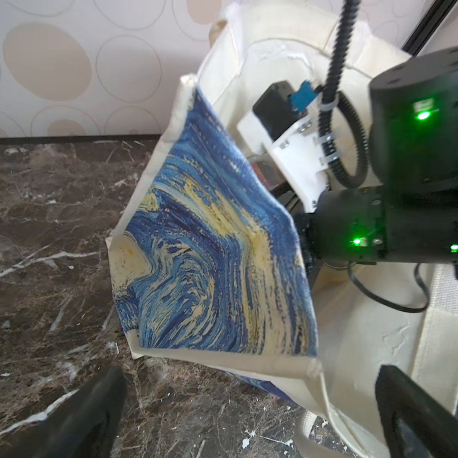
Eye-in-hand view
Looking down from my wrist, is the canvas bag at column 216, row 301 off to my left? Format: JSON
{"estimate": true}
Is the canvas bag at column 216, row 301 beyond where the jaws end up after a 4 cm advance along their pointing direction? Format: JSON
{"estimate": true}
